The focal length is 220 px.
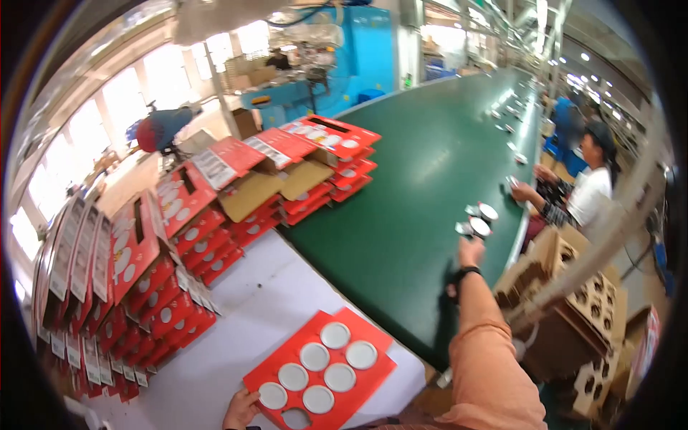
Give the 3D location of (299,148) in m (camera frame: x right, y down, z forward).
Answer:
(-0.153, -0.244, 0.698)

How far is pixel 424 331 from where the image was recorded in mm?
512

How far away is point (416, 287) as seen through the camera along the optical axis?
2.066ft

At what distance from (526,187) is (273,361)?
1156 mm

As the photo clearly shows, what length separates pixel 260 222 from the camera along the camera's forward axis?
733 mm

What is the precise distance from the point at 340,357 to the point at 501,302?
1.474ft

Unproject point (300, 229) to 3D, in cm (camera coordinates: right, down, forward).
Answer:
(-15.9, 2.7, 77.0)

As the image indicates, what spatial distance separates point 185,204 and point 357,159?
1.894 ft

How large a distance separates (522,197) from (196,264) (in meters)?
1.268

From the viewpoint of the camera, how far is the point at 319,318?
54.4 centimetres

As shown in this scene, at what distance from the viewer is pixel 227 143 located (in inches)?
27.53

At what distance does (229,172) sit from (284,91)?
6.034ft

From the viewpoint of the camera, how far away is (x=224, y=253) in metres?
0.618

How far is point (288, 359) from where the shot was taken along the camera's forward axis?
459 millimetres

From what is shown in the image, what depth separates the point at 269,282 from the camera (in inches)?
25.81

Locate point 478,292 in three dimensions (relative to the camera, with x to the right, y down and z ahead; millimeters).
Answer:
(275, 147, 377)

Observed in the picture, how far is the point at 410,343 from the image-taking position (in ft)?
1.609
